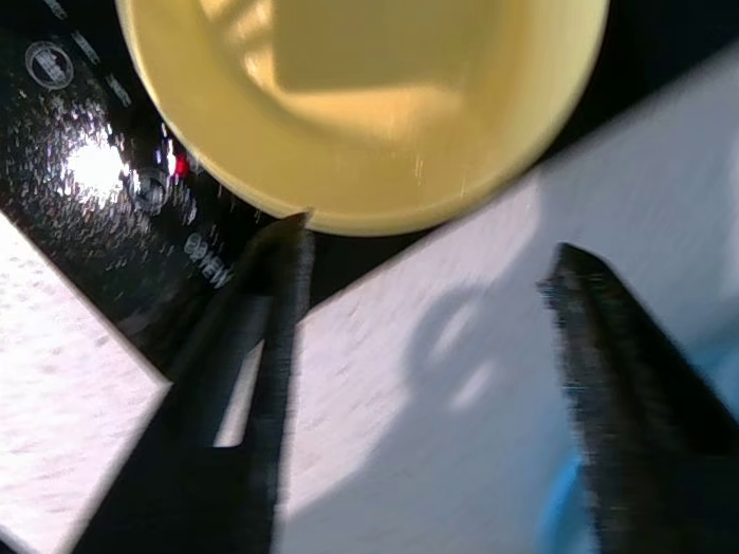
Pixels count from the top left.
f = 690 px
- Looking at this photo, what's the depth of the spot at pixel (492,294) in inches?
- About 11.1 inches.
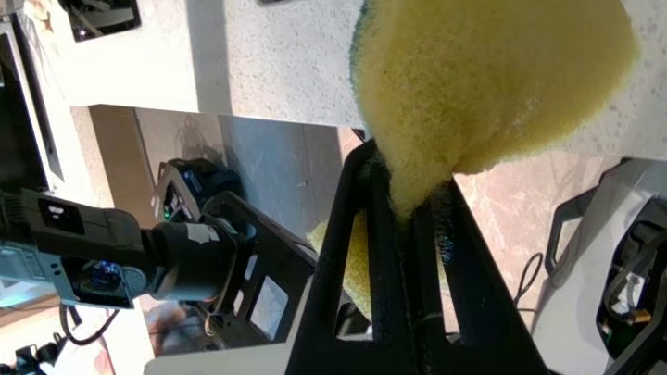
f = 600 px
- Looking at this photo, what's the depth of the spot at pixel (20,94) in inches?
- About 52.2 inches.
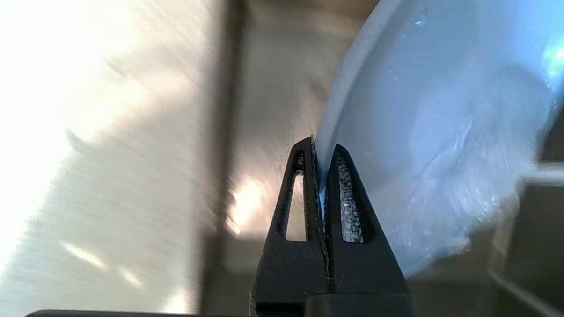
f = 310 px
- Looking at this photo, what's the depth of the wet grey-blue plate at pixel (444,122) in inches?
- About 6.7 inches.
